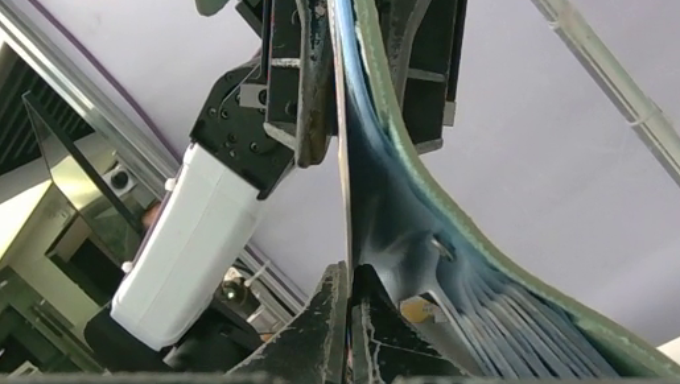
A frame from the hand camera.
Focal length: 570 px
real distance the spot at [505, 325] to the spot at [27, 350]: 5780 mm.
depth to the spot at [27, 350]: 4999 mm.
proximity winner the spot at [505, 325] vs the spot at [601, 77]: The spot at [505, 325].
